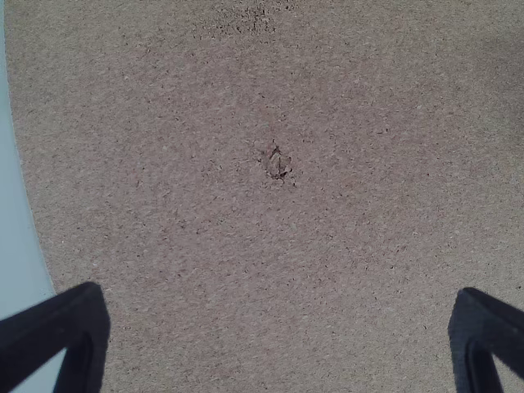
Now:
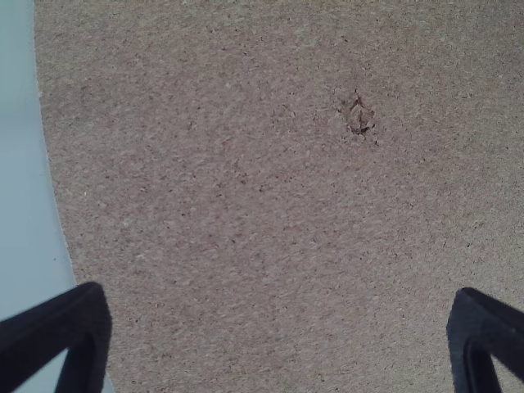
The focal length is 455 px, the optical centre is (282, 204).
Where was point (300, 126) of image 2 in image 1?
[226, 177]
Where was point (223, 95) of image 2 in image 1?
[162, 156]
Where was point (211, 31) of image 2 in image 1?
[149, 101]
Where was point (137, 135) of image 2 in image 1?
[97, 193]
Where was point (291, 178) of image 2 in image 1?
[221, 221]
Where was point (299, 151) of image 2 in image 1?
[226, 198]
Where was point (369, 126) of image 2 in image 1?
[287, 171]
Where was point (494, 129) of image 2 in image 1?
[412, 159]
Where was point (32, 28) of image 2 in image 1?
[9, 105]
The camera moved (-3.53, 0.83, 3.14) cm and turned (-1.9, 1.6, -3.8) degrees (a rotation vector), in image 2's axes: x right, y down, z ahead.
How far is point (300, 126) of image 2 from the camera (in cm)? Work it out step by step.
In image 1: (226, 177)
Lens distortion: small
Corrected for the turn = (226, 177) rotated by (1.9, -1.6, 3.8) degrees = (215, 158)
Disparity in x = 215 - 300 = -85 px
Pixels from centre = 215 - 282 = -67 px
Depth = (focal length · move right - pixels from centre · move ahead) / disparity = (455 · (-3.53) - (-67) · 3.14) / (-85) = (-1606.15 - (-210.38)) / (-85) = -1395.77 / (-85) = 16.4 cm
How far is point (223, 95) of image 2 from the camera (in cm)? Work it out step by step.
In image 1: (162, 156)
Lens distortion: small
Corrected for the turn = (162, 156) rotated by (1.9, -1.6, 3.8) degrees = (152, 132)
Disparity in x = 152 - 223 = -71 px
Pixels from centre = 152 - 282 = -130 px
Depth = (focal length · move right - pixels from centre · move ahead) / disparity = (455 · (-3.53) - (-130) · 3.14) / (-71) = (-1606.15 - (-408.2)) / (-71) = -1197.95 / (-71) = 16.9 cm
